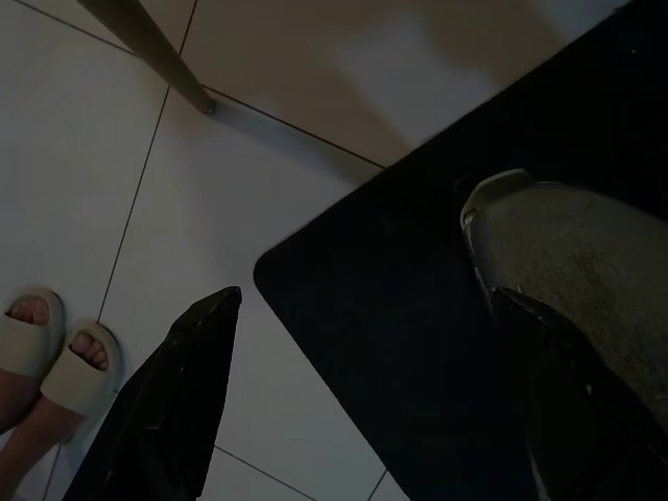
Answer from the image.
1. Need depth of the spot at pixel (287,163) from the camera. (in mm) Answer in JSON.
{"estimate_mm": 523}
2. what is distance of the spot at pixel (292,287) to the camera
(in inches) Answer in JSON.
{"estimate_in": 22}
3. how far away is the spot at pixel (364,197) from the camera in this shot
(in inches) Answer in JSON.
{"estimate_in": 21}
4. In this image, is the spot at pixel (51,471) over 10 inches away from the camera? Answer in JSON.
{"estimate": true}
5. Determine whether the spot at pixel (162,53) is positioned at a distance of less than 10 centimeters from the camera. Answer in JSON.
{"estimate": false}
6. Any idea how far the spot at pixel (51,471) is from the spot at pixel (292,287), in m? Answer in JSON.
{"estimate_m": 0.48}
